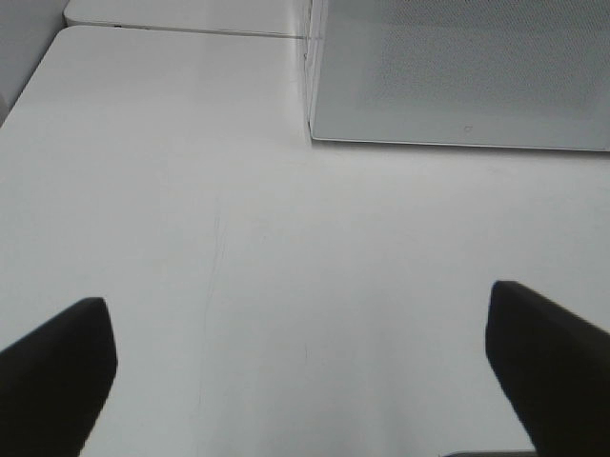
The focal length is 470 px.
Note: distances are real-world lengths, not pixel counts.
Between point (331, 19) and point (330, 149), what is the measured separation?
15.9 cm

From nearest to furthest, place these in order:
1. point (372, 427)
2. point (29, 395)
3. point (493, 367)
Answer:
1. point (29, 395)
2. point (493, 367)
3. point (372, 427)

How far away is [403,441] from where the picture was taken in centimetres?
34.4

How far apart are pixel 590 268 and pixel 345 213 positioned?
9.53 inches

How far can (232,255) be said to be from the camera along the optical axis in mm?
442

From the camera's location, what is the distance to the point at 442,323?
41.1 centimetres

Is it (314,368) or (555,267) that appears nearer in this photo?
(314,368)

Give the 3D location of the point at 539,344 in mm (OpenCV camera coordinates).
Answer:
(49, 28, 99)

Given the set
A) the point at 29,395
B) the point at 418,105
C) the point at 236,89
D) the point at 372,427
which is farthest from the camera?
the point at 236,89

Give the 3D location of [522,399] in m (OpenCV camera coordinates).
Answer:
(0.050, 0.043, 0.107)

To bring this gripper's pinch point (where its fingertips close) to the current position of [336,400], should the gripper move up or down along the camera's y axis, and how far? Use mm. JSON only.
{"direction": "down", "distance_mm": 115}

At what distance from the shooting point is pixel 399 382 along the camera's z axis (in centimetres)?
37.3

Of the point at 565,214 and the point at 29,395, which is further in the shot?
the point at 565,214

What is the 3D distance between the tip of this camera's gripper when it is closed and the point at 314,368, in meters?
0.272

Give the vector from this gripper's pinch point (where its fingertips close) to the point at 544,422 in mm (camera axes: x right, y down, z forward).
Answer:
(51, 13, -21)

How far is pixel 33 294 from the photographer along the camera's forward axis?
400 millimetres

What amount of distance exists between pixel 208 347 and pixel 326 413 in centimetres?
10.6

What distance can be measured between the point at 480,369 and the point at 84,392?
35.2 cm

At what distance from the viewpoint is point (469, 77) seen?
48.3 cm

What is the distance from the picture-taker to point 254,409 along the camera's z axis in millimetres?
351

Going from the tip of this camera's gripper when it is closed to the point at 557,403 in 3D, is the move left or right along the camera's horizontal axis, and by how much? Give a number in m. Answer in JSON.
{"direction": "right", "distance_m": 0.051}

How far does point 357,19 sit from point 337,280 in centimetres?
23.7

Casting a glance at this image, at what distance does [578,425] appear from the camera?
8.8 centimetres

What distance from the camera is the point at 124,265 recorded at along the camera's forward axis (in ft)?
1.400

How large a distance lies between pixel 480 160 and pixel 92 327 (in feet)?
1.713

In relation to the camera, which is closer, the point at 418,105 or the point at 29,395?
the point at 29,395

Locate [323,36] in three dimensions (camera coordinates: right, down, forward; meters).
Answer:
(0.019, -0.162, 0.448)
